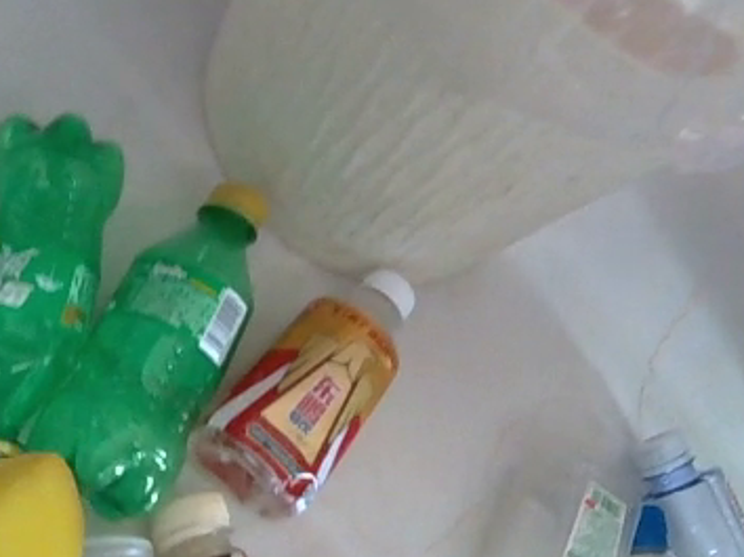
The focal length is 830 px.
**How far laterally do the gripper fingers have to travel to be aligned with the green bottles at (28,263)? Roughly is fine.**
16 cm left

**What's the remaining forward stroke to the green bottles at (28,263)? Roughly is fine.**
22 cm

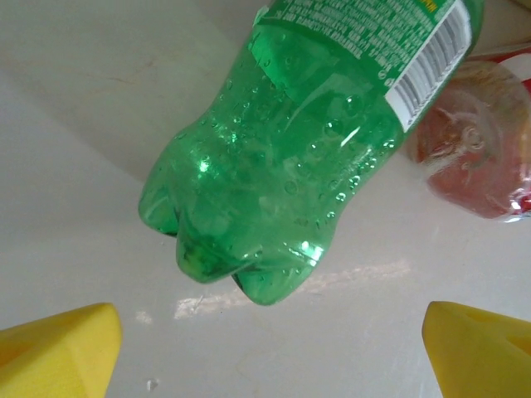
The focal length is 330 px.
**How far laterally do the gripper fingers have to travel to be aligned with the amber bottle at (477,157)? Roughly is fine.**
7 cm right

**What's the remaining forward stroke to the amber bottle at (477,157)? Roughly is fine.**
4 cm

